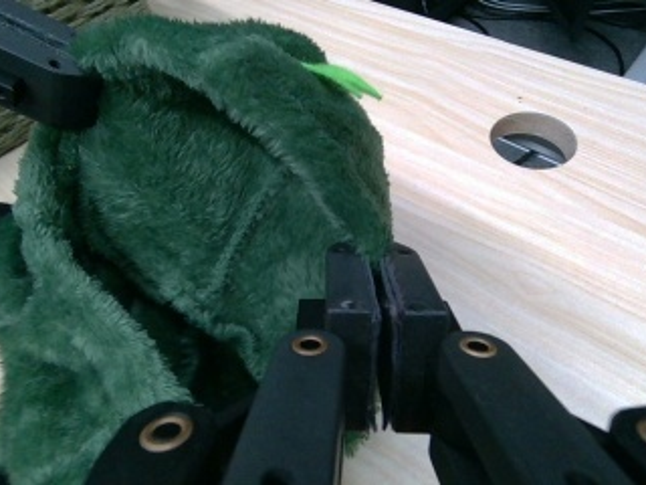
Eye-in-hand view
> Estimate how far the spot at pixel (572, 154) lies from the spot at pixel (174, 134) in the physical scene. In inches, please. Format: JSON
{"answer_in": 9.3}
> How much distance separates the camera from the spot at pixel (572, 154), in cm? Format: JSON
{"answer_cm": 26.4}
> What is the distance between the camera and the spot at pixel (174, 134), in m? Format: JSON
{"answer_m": 0.132}
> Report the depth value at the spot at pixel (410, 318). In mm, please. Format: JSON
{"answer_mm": 73}
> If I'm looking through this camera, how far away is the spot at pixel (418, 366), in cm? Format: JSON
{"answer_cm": 7.5}
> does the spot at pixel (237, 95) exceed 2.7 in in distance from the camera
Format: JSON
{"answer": true}
